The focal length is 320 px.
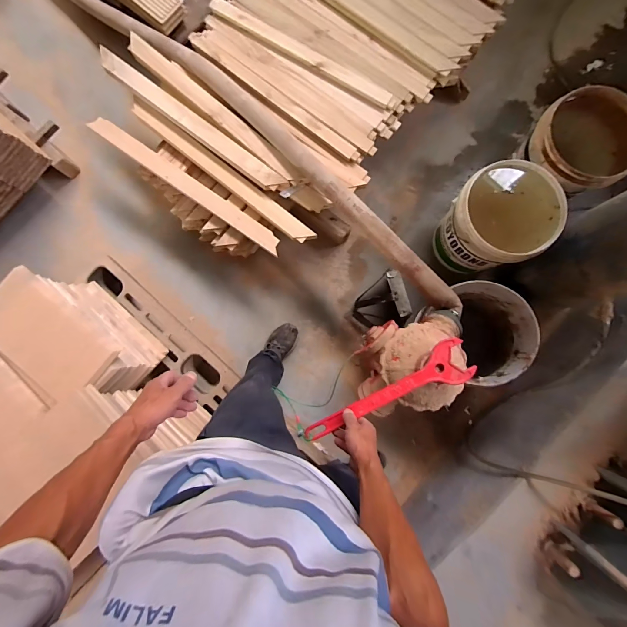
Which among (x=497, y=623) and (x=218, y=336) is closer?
(x=497, y=623)

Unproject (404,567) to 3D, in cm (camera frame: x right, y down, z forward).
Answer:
(10.7, 30.0, 37.7)

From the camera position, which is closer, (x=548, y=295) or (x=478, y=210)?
(x=478, y=210)

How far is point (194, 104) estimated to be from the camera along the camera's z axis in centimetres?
106.1

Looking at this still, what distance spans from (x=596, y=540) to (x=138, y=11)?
220.8 cm

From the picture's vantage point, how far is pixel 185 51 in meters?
1.071

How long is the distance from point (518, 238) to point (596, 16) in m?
1.109

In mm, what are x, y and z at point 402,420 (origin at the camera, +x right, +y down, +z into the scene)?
(347, 416, 1237)

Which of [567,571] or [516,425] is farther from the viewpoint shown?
[516,425]

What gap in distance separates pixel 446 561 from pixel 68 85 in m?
2.116

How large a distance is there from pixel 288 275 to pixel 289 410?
534 mm

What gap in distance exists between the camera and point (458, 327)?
2.734 ft

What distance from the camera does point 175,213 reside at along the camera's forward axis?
1.157 meters

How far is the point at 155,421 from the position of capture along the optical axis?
0.468 meters

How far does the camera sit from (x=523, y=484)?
82.2cm

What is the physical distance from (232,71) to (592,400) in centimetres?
149.9

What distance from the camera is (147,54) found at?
1.087m

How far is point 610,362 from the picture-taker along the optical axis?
0.844 m

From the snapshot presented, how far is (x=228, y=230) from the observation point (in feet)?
3.588

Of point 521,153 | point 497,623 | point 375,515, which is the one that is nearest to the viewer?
point 375,515

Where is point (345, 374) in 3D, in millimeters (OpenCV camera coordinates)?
(125, 235, 1232)

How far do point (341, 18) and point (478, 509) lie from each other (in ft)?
5.178

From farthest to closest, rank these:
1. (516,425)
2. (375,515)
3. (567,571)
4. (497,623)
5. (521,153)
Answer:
(521,153) > (516,425) > (497,623) > (567,571) > (375,515)
